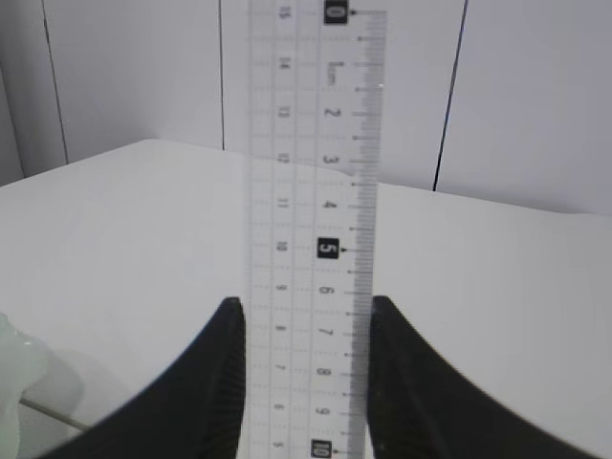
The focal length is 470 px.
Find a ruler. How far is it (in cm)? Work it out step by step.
Location: (316, 50)
Endpoints: (249, 228), (374, 230)
Span in pixels = √((374 − 249)² + (230 − 228)²) = 125 px
True span ≈ 3.0 cm
Distance = focal length × true span ÷ span in pixels = 470 × 3.0 ÷ 125 = 11.3 cm
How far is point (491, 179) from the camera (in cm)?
71.5
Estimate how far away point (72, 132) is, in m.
1.09
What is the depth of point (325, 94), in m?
0.10
